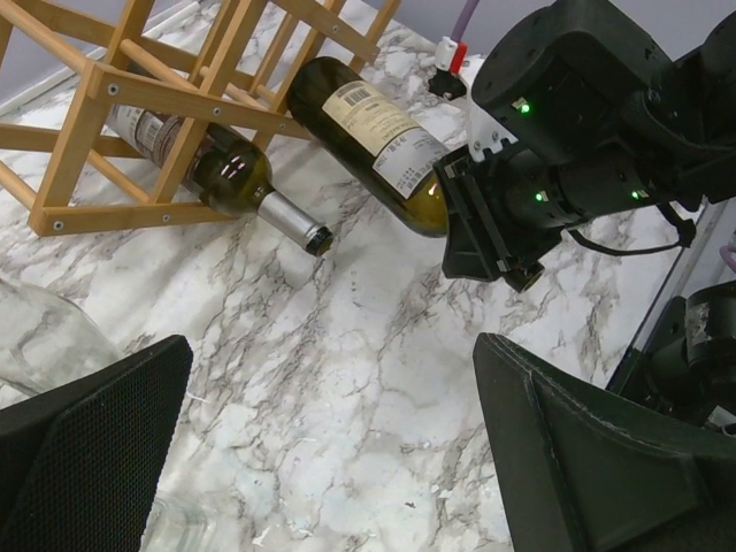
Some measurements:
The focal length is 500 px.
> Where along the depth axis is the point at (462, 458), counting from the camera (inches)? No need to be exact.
18 inches.
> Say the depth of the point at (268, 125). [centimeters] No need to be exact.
46 centimeters.
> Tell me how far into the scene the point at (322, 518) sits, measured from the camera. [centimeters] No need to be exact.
42 centimeters.
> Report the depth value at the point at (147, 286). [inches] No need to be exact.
19 inches.
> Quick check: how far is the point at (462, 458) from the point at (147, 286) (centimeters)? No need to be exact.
35 centimeters.
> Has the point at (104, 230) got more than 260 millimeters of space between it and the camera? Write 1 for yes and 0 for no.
1
